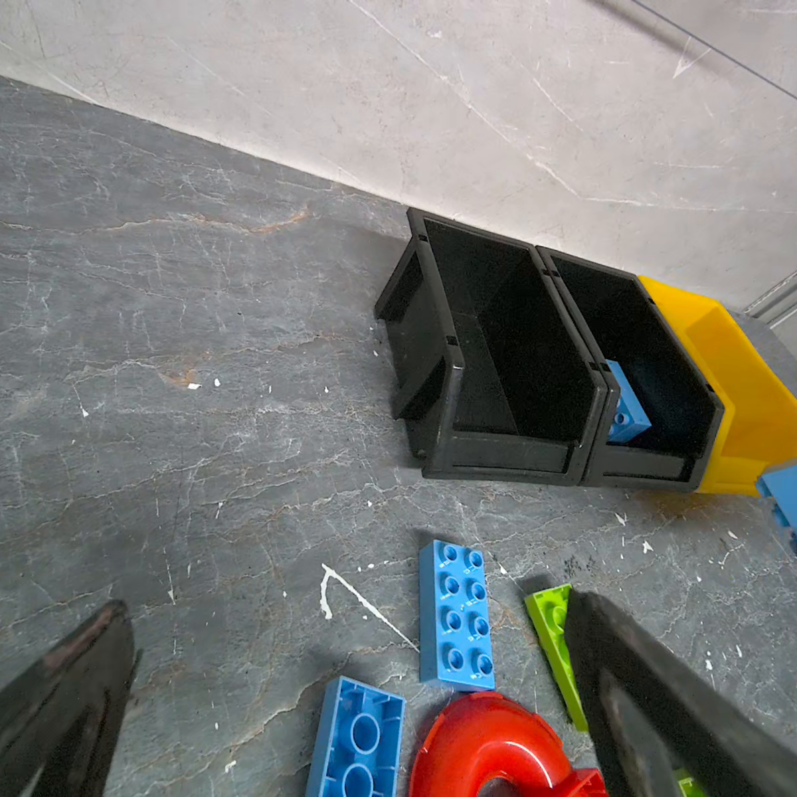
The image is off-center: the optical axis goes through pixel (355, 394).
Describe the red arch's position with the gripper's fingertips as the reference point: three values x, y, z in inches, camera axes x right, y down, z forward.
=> 2.5, 4.3, 4.6
